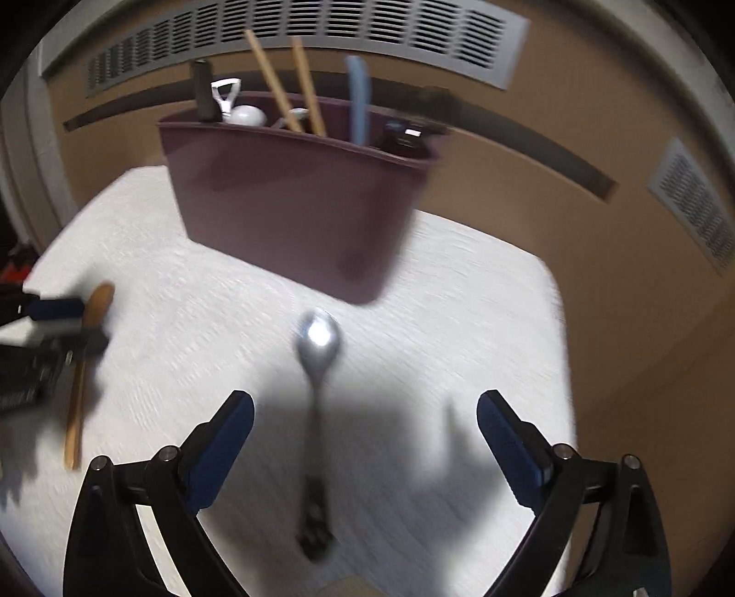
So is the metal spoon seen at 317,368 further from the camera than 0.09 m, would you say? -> yes
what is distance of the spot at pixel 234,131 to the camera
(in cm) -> 11.1 cm
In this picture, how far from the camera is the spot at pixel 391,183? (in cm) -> 11.4 cm
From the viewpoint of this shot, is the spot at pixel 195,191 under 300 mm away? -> yes
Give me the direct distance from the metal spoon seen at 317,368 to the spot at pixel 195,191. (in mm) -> 144 mm
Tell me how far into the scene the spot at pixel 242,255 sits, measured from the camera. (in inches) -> 7.4 in
